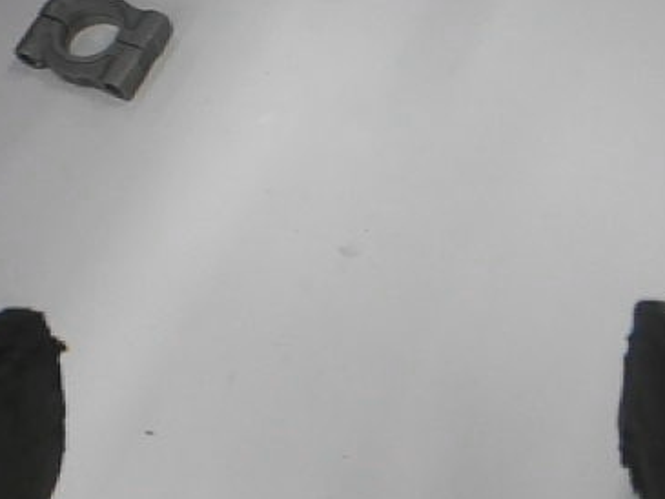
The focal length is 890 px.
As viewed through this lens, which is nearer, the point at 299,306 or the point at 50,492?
the point at 50,492

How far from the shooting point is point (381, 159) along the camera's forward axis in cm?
32.8

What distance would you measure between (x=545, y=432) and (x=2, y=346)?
0.217m

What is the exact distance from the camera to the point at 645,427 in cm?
10.5

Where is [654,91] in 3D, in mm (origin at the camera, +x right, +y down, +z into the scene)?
(119, -58, 327)

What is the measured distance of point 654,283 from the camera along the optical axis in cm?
29.9

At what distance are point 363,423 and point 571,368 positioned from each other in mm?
68

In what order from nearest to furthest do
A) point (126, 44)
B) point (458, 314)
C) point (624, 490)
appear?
1. point (624, 490)
2. point (458, 314)
3. point (126, 44)

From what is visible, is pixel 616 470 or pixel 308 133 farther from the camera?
pixel 308 133

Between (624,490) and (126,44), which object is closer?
(624,490)

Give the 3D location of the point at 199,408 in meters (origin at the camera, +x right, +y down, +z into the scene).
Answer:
(-0.043, 0.052, 0.299)

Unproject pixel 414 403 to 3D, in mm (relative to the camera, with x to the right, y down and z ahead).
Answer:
(26, 49, 292)

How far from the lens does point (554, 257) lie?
306 millimetres

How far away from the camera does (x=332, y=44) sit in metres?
0.351

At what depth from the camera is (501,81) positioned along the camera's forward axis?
33.6 cm

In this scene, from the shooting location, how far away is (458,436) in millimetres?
286

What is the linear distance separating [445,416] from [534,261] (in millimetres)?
61

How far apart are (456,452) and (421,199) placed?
0.088 metres

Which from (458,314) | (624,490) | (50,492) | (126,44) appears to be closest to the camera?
(50,492)

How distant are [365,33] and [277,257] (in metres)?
0.101

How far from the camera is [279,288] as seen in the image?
31.2 centimetres

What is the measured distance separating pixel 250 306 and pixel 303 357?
2.6cm

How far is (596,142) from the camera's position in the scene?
321 mm
